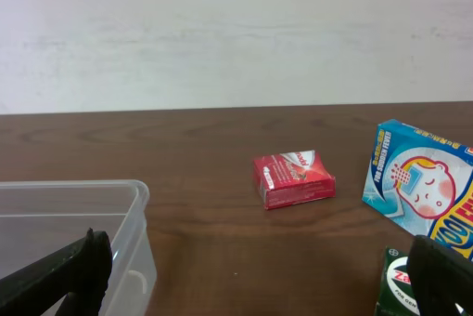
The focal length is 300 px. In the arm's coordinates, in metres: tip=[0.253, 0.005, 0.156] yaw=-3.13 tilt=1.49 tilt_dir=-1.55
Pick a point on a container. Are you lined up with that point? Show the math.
Container: at (27, 217)
Spot straight below the gripper: below the picture
Error right in the picture: about -0.220 m
Error up in the picture: about 0.137 m
Picture right, in the arm's axes = (cos(yaw), sin(yaw)) = (cos(-3.13), sin(-3.13)) = (-1.000, -0.012)
Picture up, in the arm's axes = (-sin(yaw), cos(yaw)) = (0.012, -1.000)
Move = error right * picture right + error up * picture up = -0.220 * (-1.000, -0.012) + 0.137 * (0.012, -1.000) = (0.222, -0.134) m
Target = tip + move = (0.253, 0.005) + (0.222, -0.134) = (0.475, -0.129) m
Distance to move = sqrt(0.222^2 + (-0.134)^2) = 0.259 m
Lined up (within 0.02 m)? 0.259 >= 0.02, so no
